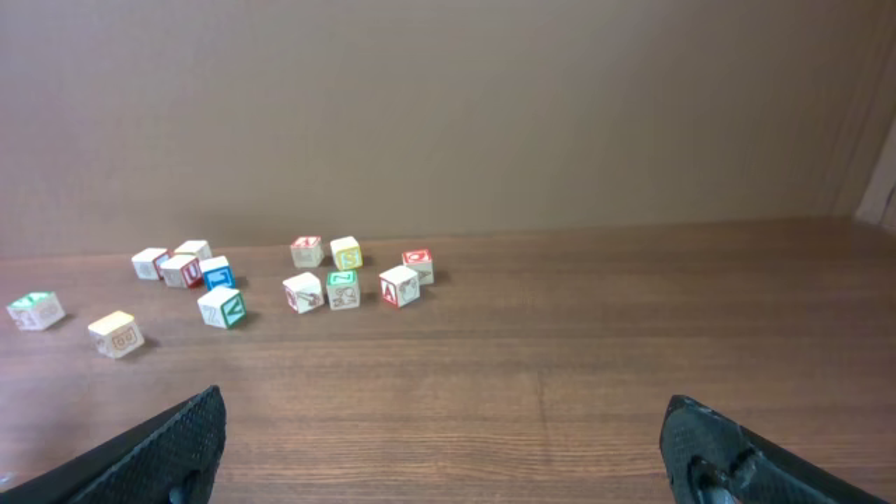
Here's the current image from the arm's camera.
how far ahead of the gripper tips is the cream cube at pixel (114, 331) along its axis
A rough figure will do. 276 millimeters
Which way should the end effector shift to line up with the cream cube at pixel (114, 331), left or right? Left
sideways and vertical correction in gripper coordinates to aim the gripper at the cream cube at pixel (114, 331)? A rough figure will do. 309 millimeters to the left, 171 millimeters down
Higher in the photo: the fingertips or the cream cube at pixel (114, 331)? The cream cube at pixel (114, 331)
